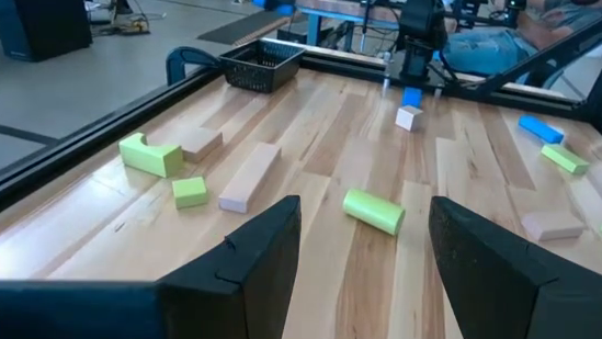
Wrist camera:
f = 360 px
Give the lateral move that would center the gripper on the tan wood block near column 245, row 183. [m]
0.115 to the left

How far forward, along the gripper's axis, is the light green cylinder from the tips of the jaws? [m] Leave out the unit.
0.232

Depth of the tan wood block near column 245, row 183 from the viewer? [m] Leave out the unit.
0.393

How far forward must the end effector still travel before its fingertips come level with the green block near column 157, row 160? [m] Leave out the unit.
0.267

My fingers vs the green block near column 157, row 160: how far apart, left to right? [m]
0.212 to the left

